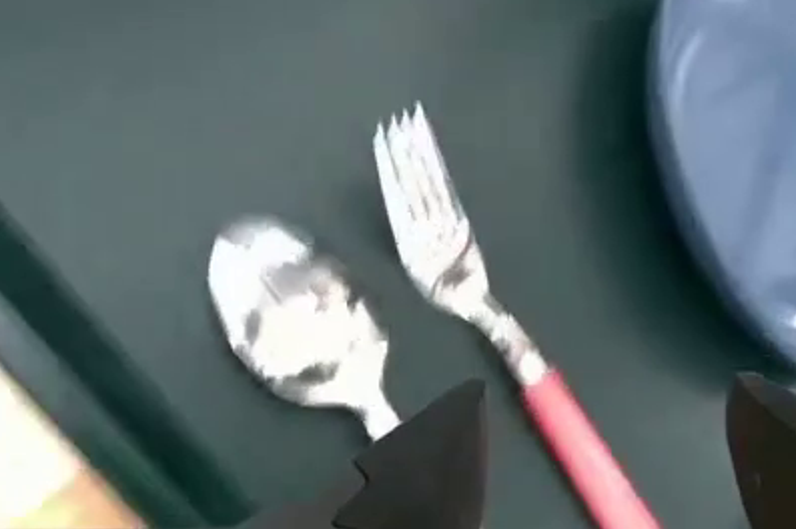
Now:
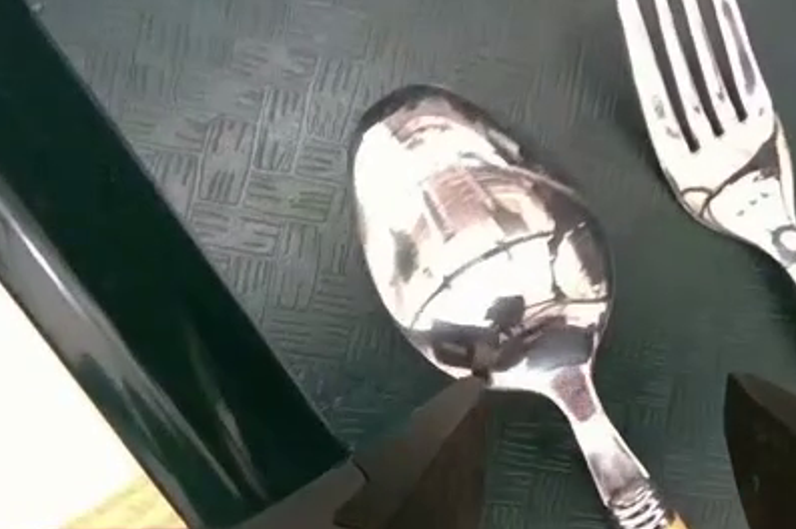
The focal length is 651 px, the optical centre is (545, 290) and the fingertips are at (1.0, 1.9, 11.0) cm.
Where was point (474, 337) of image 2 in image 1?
[302, 370]
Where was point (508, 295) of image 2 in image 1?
[324, 341]
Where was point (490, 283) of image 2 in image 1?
[313, 334]
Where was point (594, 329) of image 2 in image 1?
[377, 365]
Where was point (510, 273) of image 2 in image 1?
[325, 327]
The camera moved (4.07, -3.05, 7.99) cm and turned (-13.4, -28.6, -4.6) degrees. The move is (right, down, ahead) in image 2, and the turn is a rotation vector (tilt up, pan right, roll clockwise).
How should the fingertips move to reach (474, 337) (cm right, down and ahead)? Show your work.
In image 1: (302, 370)
Lens distortion: small
Corrected for the turn = (302, 370) rotated by (13.4, 28.6, 4.6) degrees = (640, 208)
Disparity in x = 640 - 474 = 166 px
Pixels from centre = 640 - 545 = 95 px
Depth = (focal length × move right - pixels from centre × move ahead) / disparity = (651 × 4.07 - 95 × 7.99) / 166 = (2649.57 - 759.05) / 166 = 1890.52 / 166 = 11.4 cm
Right of the camera = (x - centre x) × depth / focal length = (474 - 545) × 11.4 / 651 = -1.2 cm
Down from the camera = (y - centre y) × depth / focal length = (337 - 290) × 11.4 / 651 = 0.8 cm
From the fingertips = (right, down, depth) - fingertips = (-1.2, 0.8, 11.4) - (1.0, 1.9, 11.0) = (-2.2, -1.1, 0.4) cm
Between the fingers? maybe
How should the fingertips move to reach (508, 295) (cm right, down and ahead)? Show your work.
In image 1: (324, 341)
Lens distortion: small
Corrected for the turn = (324, 341) rotated by (13.4, 28.6, 4.6) degrees = (662, 181)
Disparity in x = 662 - 508 = 154 px
Pixels from centre = 662 - 545 = 117 px
Depth = (focal length × move right - pixels from centre × move ahead) / disparity = (651 × 4.07 - 117 × 7.99) / 154 = (2649.57 - 934.83) / 154 = 1714.74 / 154 = 11.1 cm
Right of the camera = (x - centre x) × depth / focal length = (508 - 545) × 11.1 / 651 = -0.6 cm
Down from the camera = (y - centre y) × depth / focal length = (295 - 290) × 11.1 / 651 = 0.1 cm
From the fingertips = (right, down, depth) - fingertips = (-0.6, 0.1, 11.1) - (1.0, 1.9, 11.0) = (-1.6, -1.8, 0.1) cm
Between the fingers? maybe
